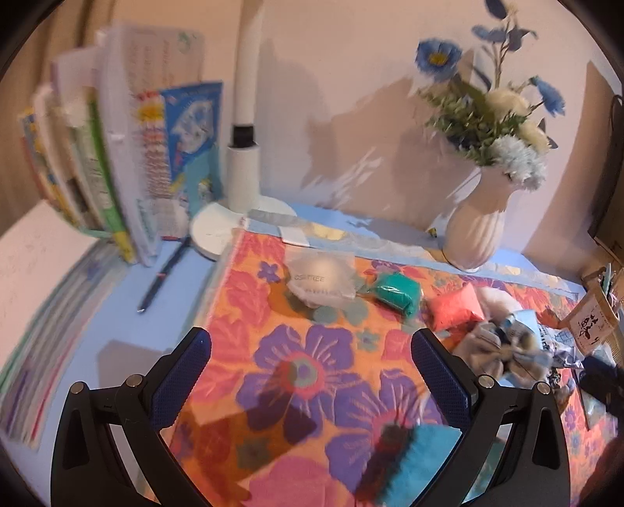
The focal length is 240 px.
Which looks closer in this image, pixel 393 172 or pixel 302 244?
pixel 302 244

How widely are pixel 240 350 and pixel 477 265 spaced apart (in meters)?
0.350

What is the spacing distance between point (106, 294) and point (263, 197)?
0.941ft

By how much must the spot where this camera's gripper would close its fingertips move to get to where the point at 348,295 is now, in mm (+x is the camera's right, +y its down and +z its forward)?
(36, -3, 84)

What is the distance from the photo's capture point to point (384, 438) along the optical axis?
0.149 metres

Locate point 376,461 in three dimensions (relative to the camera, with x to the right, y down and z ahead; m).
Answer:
(0.053, 0.158, 0.134)

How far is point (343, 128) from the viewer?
1.046 feet

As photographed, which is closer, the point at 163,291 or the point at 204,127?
the point at 163,291

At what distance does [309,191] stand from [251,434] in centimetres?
36.0

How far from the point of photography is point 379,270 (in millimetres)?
292

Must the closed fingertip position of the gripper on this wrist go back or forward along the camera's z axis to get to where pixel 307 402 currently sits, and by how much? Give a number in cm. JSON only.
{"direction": "forward", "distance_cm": 4.1}

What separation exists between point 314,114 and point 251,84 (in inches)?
4.28

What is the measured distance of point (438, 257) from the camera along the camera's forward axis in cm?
34.1

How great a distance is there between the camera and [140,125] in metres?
0.184

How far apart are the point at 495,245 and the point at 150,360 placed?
0.455m

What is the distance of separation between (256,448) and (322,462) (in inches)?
2.01

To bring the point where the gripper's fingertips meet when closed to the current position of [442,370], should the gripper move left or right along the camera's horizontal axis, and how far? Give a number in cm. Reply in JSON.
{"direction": "right", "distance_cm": 5.1}

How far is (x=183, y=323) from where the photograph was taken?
21.7 cm

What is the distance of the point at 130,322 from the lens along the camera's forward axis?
202 mm

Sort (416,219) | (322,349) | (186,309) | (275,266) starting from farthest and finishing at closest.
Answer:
(416,219) → (275,266) → (186,309) → (322,349)

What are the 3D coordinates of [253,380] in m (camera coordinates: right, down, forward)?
(-0.047, 0.100, 0.179)

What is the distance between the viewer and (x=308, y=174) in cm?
37.8

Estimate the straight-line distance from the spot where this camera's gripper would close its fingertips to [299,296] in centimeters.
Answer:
7.8

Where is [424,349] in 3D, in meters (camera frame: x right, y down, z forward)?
(0.050, 0.039, 0.090)

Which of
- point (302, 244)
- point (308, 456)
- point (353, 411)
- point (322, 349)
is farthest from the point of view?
point (302, 244)

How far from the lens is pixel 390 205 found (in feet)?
1.297

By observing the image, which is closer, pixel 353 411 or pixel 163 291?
pixel 353 411
